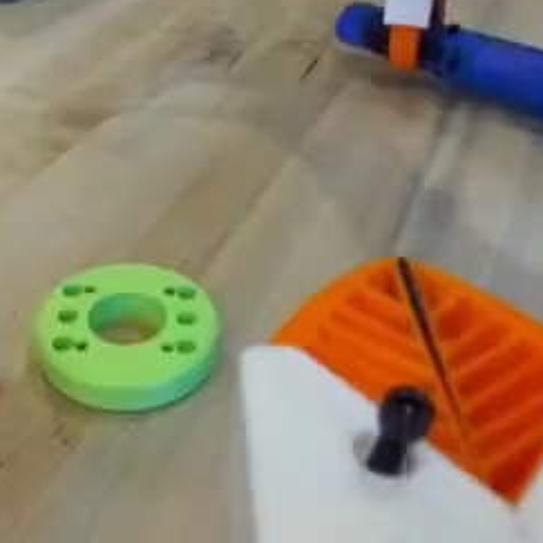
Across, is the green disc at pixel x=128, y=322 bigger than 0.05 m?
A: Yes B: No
A: Yes
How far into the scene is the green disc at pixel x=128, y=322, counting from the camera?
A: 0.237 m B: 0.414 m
B: 0.414 m
